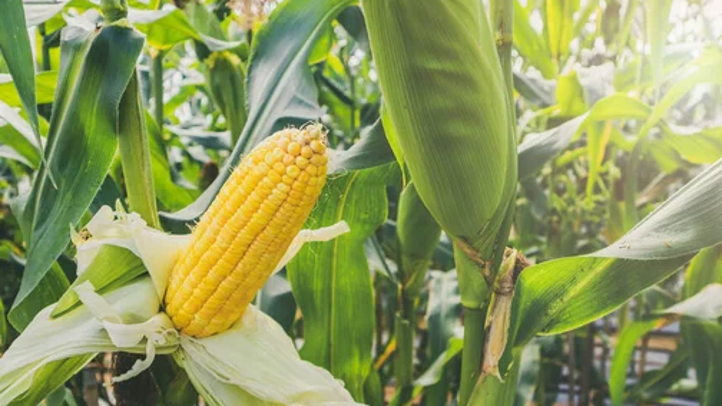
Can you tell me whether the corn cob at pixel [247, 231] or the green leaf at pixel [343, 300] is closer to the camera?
The corn cob.
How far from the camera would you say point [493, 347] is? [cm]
Roughly 49.8 centimetres.
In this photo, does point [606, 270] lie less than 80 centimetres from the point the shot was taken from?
Yes.
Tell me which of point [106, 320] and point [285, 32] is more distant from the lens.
Point [285, 32].
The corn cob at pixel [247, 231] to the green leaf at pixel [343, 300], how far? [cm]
Roughly 21.8 centimetres.
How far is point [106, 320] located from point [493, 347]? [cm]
Roughly 24.7 centimetres.
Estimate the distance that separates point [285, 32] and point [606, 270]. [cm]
Roughly 38.7 centimetres.
